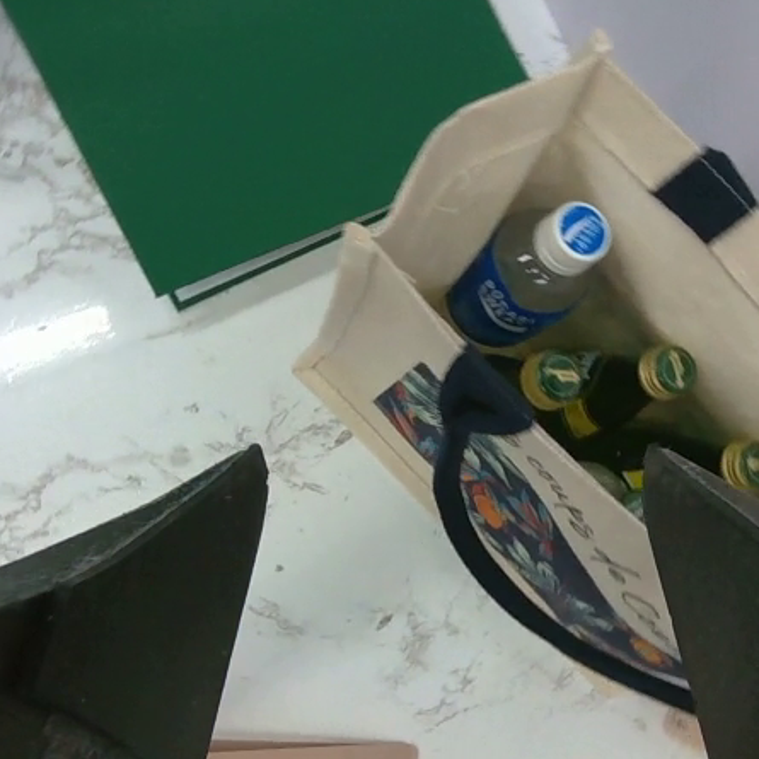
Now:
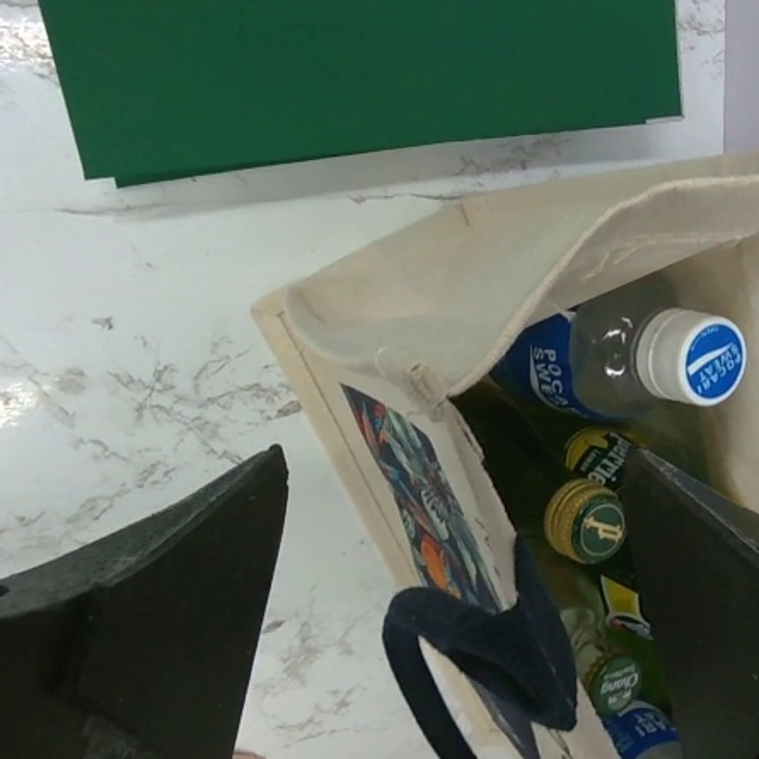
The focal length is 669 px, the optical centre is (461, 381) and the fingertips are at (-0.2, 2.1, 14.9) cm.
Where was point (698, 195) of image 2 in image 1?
[493, 109]
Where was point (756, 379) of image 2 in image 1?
[624, 235]
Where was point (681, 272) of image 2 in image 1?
[543, 188]
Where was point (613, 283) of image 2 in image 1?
[498, 208]
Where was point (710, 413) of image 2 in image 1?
[621, 287]
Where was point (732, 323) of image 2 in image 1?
[584, 202]
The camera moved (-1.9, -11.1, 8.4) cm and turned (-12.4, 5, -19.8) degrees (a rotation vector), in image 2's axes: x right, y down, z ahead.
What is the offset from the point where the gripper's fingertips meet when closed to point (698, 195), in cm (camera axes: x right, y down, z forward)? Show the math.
Same point in image 1: (493, 109)
Lens distortion: small
Corrected for the turn = (493, 109) rotated by (12.4, -5, 19.8) degrees = (563, -52)
Parallax in y = -52 − 195 = -247 px
Pixels from centre = -52 − 381 = -433 px
Depth = (focal length × move down − pixels from centre × move ahead) ÷ parallax = (669 × (-11.1) − (-433) × 8.4) ÷ (-247) = (-7425.9 − (-3637.2)) ÷ (-247) = -3788.7 ÷ (-247) = 15.3 cm
Right of the camera = (x − centre x) × depth ÷ focal length = (698 − 461) × 15.3 ÷ 669 = 5.4 cm
Down from the camera = (y − centre y) × depth ÷ focal length = (195 − 381) × 15.3 ÷ 669 = -4.3 cm
From the fingertips = (right, down, depth) − fingertips = (5.4, -4.3, 15.3) − (-0.2, 2.1, 14.9) = (5.6, -6.4, 0.4) cm
Is that point where the fingertips would close? no
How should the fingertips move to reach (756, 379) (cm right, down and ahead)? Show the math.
Same point in image 1: (624, 235)
Lens distortion: small
Corrected for the turn = (624, 235) rotated by (12.4, -5, 19.8) degrees = (639, 140)
Parallax in y = 140 − 379 = -239 px
Pixels from centre = 140 − 381 = -241 px
Depth = (focal length × move down − pixels from centre × move ahead) ÷ parallax = (669 × (-11.1) − (-241) × 8.4) ÷ (-239) = (-7425.9 − (-2024.4)) ÷ (-239) = -5401.5 ÷ (-239) = 22.6 cm
Right of the camera = (x − centre x) × depth ÷ focal length = (756 − 461) × 22.6 ÷ 669 = 10.0 cm
Down from the camera = (y − centre y) × depth ÷ focal length = (379 − 381) × 22.6 ÷ 669 = -0.1 cm
From the fingertips = (right, down, depth) − fingertips = (10.0, -0.1, 22.6) − (-0.2, 2.1, 14.9) = (10.2, -2.2, 7.7) cm
Is that point where the fingertips would close? no
